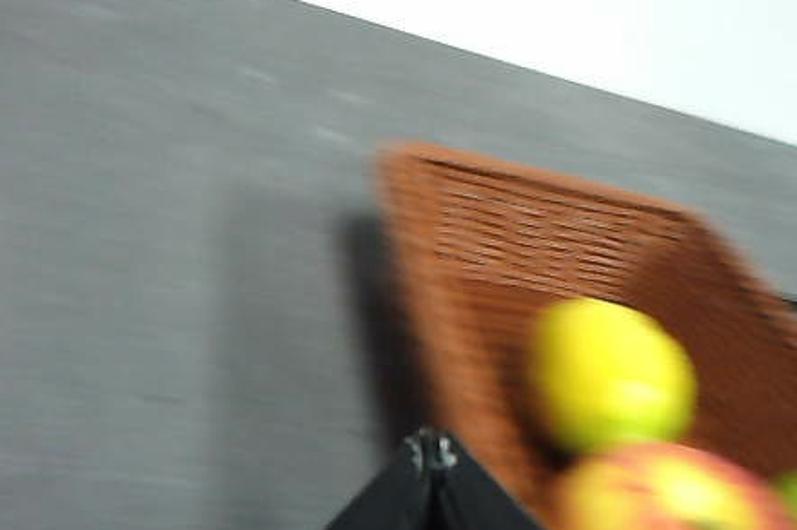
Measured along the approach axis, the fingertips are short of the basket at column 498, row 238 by 28.6 cm.
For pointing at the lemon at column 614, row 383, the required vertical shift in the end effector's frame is down.
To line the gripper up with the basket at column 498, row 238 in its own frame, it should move 3.3 cm right and 4.8 cm down.
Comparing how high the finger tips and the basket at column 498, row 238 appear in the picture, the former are lower.
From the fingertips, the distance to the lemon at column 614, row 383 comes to 17.0 cm.
